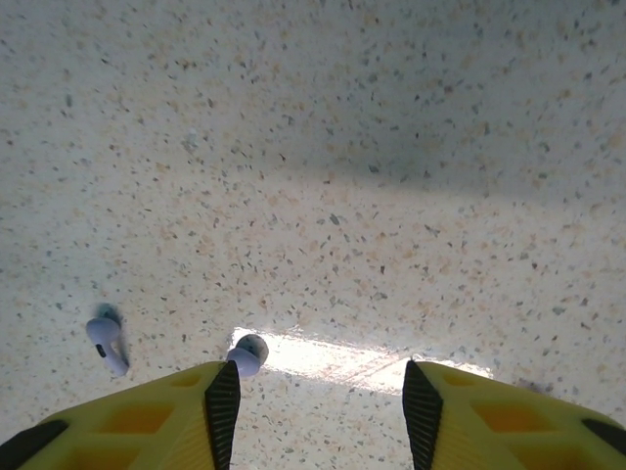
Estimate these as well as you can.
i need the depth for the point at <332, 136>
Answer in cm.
15.7 cm.
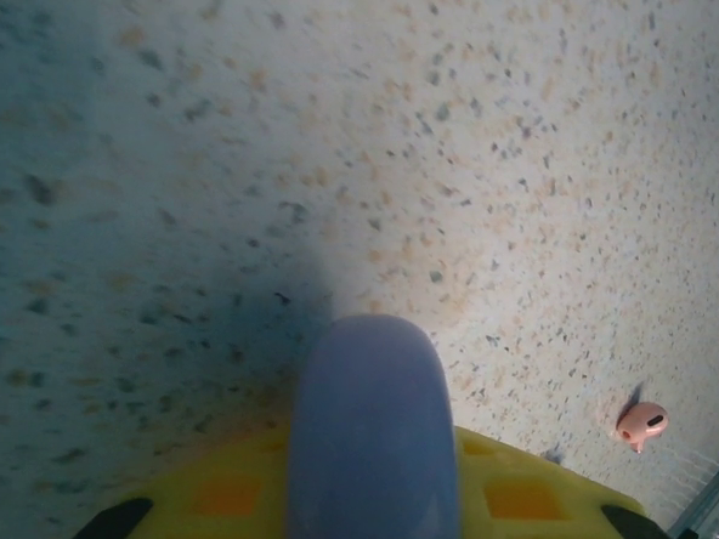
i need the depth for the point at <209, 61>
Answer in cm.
6.5 cm.
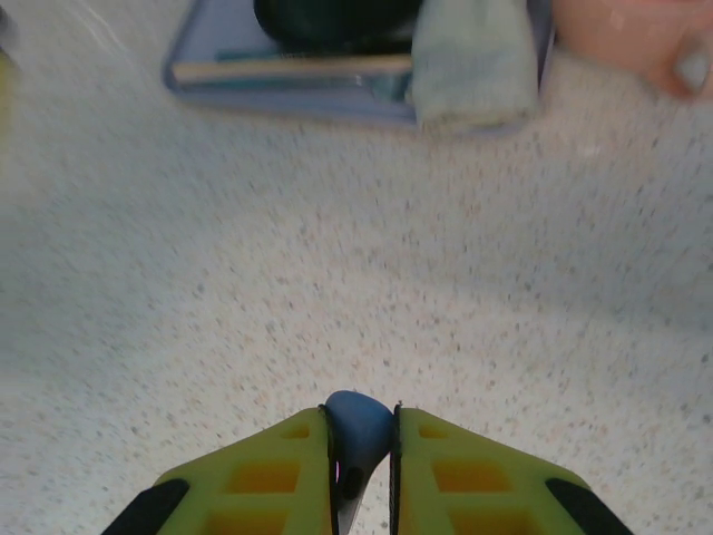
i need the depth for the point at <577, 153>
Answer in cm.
28.4 cm.
